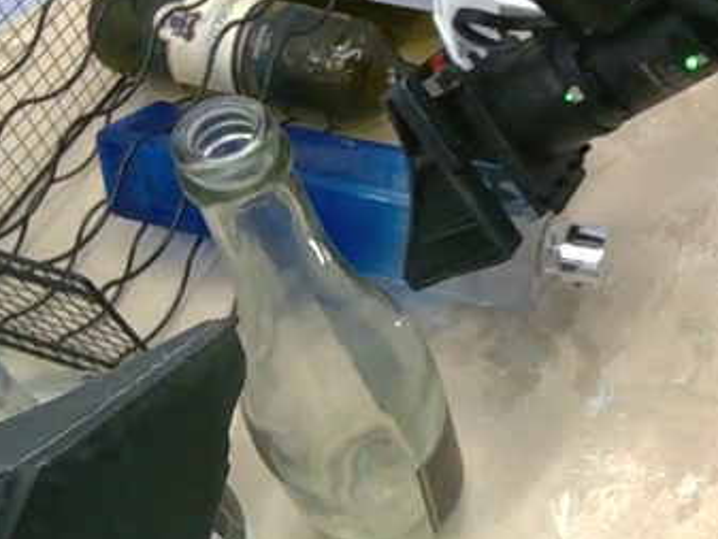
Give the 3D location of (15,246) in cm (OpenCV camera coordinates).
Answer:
(-21.5, -1.8, 65.0)

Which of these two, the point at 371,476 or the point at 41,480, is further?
the point at 371,476

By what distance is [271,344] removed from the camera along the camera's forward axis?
0.34 metres

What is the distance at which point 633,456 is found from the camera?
492 millimetres

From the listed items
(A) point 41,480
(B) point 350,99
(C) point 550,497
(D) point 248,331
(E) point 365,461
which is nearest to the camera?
(A) point 41,480

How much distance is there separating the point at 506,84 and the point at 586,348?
0.18m

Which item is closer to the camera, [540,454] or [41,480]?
[41,480]

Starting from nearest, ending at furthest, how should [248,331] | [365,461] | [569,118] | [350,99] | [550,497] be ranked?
1. [248,331]
2. [365,461]
3. [569,118]
4. [550,497]
5. [350,99]

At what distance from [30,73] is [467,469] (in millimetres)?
462

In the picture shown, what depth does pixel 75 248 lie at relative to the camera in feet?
2.10

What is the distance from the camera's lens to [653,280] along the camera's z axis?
54.5cm

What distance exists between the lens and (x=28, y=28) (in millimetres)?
772

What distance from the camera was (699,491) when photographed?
473mm

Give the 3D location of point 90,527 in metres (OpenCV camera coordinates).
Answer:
(-0.027, 0.027, 0.107)

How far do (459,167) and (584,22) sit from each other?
0.318ft

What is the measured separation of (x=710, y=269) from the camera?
541mm

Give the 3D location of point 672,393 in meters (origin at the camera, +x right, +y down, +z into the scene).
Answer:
(0.178, 0.071, 0.505)

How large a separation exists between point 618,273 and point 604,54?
0.671ft

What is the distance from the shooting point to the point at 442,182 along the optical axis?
17.52 inches

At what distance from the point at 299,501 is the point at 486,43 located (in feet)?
0.72

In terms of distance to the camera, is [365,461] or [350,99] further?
[350,99]

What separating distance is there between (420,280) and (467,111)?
0.10 meters

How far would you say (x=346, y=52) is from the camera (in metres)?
0.60
